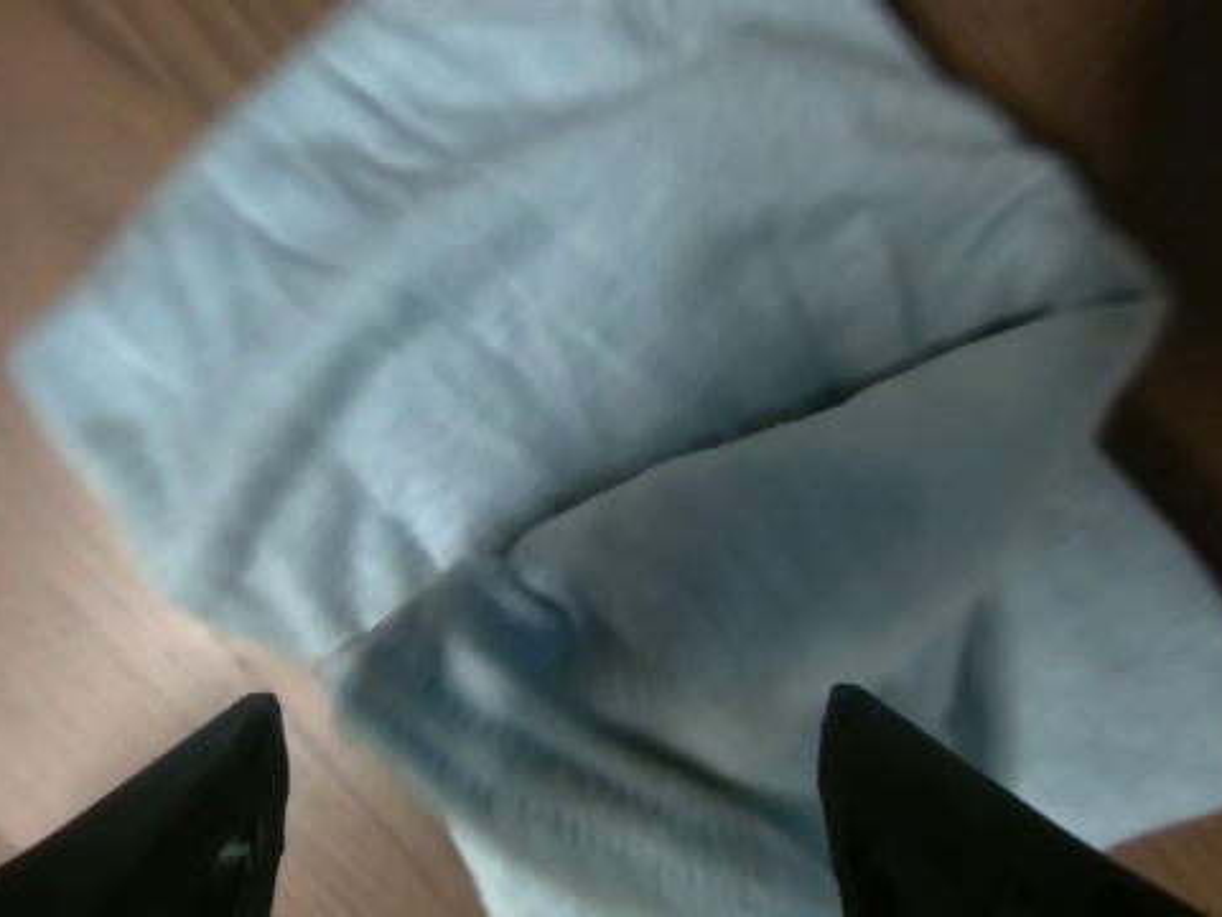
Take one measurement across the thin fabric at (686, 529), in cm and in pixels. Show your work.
Actual size ≈ 17.7 cm
Endpoints: (423, 793), (1055, 161)
Size in the image = √((1055 − 423)² + (793 − 161)²) = 894 px
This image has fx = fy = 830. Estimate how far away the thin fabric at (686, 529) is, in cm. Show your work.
Distance = focal length × actual size / size in the image = 830 × 17.7 / 894 = 16.4 cm
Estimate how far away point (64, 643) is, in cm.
20.6
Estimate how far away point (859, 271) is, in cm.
16.1
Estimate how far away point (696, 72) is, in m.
0.158
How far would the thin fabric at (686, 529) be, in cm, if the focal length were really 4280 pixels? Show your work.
Distance = focal length × actual size / size in the image = 4280 × 17.7 / 894 = 84.7 cm
